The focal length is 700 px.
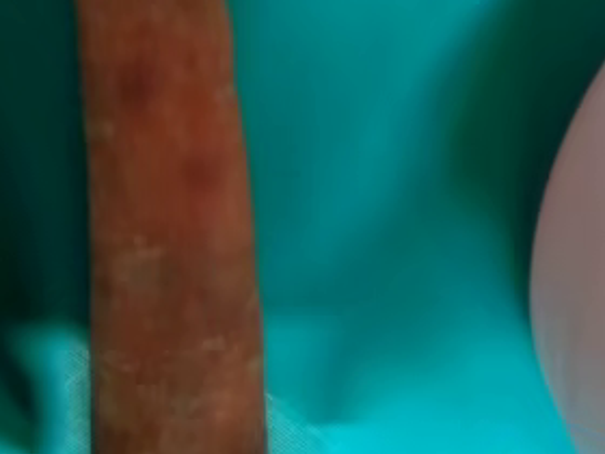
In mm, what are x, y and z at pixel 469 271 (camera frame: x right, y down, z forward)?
(23, 6, 103)

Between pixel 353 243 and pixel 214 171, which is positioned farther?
pixel 353 243

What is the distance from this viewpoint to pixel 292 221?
0.094m

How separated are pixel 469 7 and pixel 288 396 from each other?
0.191 ft

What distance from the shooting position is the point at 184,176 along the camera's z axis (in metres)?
0.066

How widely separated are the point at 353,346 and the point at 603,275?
0.116 feet

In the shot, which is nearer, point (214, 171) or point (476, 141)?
point (214, 171)

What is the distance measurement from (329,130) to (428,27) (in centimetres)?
1.7

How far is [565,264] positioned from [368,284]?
0.98 inches

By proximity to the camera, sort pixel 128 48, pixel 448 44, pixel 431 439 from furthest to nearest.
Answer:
pixel 431 439, pixel 448 44, pixel 128 48

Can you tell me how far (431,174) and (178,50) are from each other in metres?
0.042

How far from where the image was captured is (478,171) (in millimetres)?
97

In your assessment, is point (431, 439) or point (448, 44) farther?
point (431, 439)

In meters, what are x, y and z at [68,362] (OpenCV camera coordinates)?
(-0.033, 0.019, 0.094)

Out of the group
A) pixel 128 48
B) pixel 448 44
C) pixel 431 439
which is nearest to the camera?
pixel 128 48

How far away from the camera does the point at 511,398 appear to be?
0.113m

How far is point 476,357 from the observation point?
4.29 inches

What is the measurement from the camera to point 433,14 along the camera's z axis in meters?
0.088

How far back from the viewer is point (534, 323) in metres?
0.105

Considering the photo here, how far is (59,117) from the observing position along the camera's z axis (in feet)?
0.269

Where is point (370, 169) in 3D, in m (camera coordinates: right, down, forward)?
(0.008, -0.007, 0.094)

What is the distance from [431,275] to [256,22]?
0.043 meters

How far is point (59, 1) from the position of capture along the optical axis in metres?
0.077
